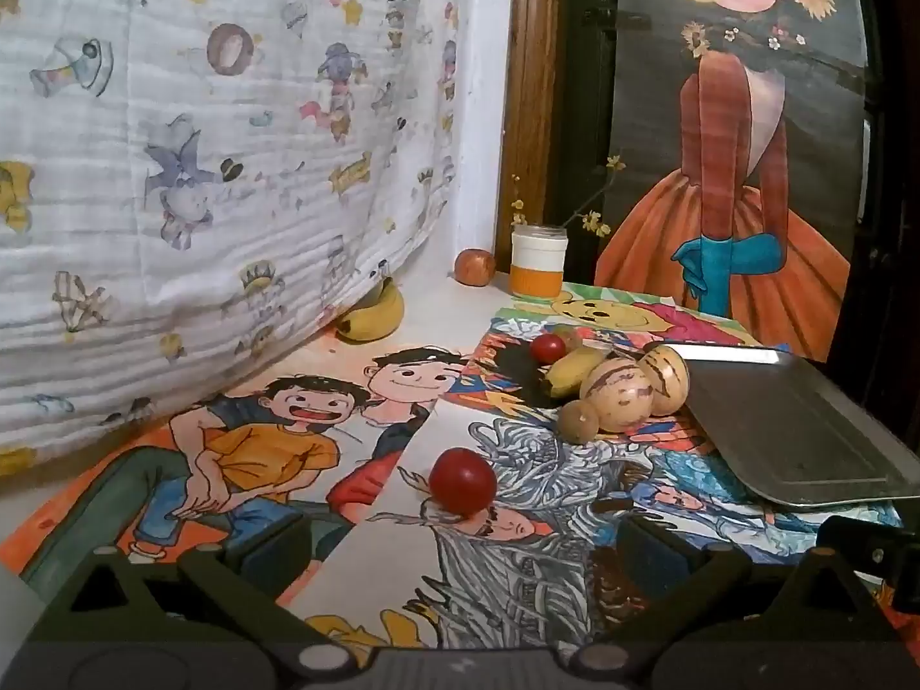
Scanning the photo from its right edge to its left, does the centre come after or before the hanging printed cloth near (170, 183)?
Before
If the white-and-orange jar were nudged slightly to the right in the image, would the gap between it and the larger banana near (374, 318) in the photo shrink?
No
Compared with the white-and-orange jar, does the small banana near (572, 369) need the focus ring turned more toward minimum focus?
Yes
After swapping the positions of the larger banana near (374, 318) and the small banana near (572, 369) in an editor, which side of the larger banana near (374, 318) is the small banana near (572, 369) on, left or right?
Left
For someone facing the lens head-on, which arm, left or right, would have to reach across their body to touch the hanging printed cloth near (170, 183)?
Left
